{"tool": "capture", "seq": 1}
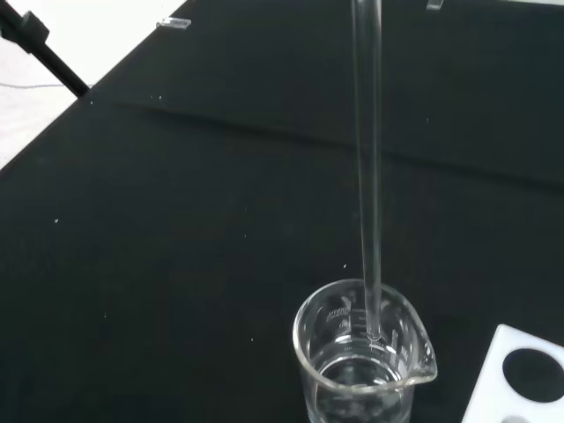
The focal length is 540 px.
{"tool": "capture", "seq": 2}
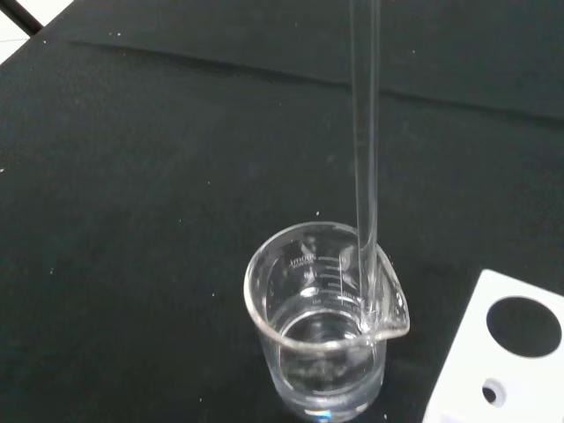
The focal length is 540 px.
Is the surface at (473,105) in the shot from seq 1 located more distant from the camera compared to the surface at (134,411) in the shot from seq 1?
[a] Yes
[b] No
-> [a] Yes
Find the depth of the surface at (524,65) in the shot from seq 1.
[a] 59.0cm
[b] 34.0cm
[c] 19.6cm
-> [a] 59.0cm
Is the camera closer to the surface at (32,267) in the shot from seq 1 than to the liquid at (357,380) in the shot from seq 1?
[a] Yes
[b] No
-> [b] No
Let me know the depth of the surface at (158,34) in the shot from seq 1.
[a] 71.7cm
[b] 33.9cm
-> [a] 71.7cm
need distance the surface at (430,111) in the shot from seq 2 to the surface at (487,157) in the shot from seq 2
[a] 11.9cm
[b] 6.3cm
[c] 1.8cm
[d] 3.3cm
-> [b] 6.3cm
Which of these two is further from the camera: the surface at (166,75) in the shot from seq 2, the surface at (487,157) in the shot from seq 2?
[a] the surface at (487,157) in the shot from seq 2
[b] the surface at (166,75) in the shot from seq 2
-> [b] the surface at (166,75) in the shot from seq 2
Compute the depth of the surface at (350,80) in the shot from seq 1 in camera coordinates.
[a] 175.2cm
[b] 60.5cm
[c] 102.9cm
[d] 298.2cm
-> [b] 60.5cm
